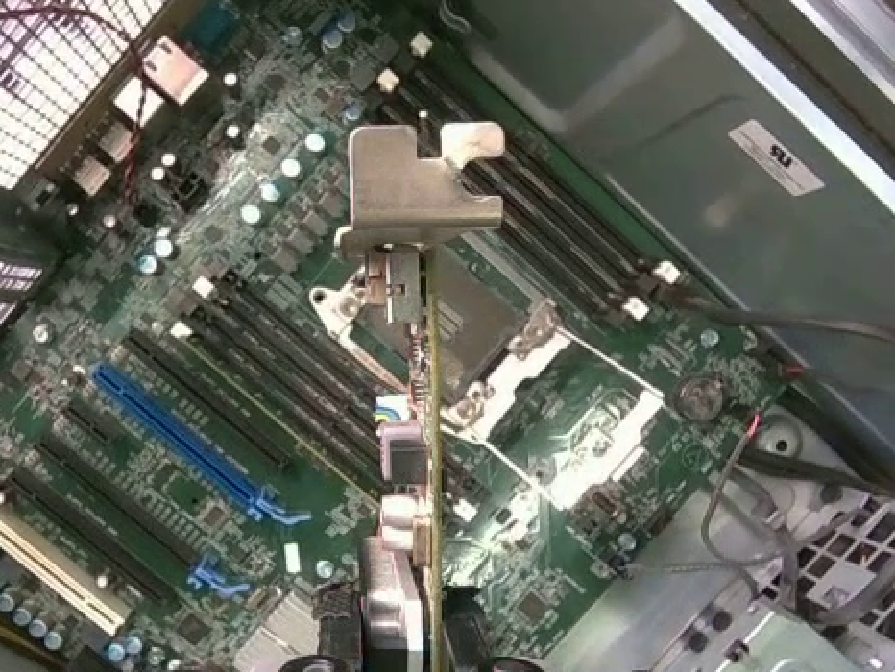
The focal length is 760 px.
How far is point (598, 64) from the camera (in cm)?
25.9
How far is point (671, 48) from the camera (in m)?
0.22
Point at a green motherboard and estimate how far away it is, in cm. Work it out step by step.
Position in the image: (194, 275)
Endpoints: (79, 206), (599, 596)
Span in pixels = √((599 - 79)² + (596 - 206)²) = 650 px
Actual span ≈ 29.3 cm
Distance from the camera = focal length · actual span / span in pixels = 760 · 29.3 / 650 = 34.3 cm
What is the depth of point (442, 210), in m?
0.14
